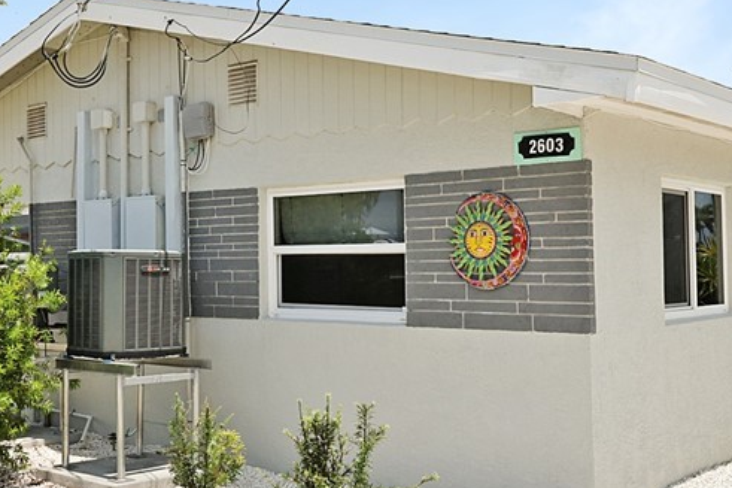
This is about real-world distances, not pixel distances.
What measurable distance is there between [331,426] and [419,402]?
1034 mm

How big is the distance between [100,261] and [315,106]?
6.77 ft

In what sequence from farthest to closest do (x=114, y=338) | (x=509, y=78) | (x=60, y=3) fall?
(x=60, y=3) > (x=114, y=338) > (x=509, y=78)

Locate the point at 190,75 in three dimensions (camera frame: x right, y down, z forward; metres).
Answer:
(-1.56, -1.49, 7.66)

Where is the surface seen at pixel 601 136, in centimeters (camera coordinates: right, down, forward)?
(152, -69, 561)

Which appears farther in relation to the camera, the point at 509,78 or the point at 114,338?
the point at 114,338

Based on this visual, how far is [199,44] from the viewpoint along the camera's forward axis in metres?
7.57

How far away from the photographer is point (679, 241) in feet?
22.8

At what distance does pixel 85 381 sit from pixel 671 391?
552 centimetres

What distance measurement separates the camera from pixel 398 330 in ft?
20.5

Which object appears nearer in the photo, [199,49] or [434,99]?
[434,99]

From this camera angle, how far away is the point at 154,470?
6.80 metres

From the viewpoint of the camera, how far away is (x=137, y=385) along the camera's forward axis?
7486 mm

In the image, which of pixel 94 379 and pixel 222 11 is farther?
pixel 94 379

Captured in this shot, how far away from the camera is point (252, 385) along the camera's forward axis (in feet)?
23.5

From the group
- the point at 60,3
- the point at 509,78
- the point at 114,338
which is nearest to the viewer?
the point at 509,78

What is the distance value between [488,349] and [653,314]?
1267 millimetres

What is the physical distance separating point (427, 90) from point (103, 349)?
3.18 m

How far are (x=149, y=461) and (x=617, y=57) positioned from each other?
15.9 feet

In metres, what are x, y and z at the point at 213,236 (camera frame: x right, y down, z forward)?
(-1.31, -0.07, 7.45)

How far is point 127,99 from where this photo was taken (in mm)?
8176

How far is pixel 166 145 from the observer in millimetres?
7712

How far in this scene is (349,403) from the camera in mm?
6546
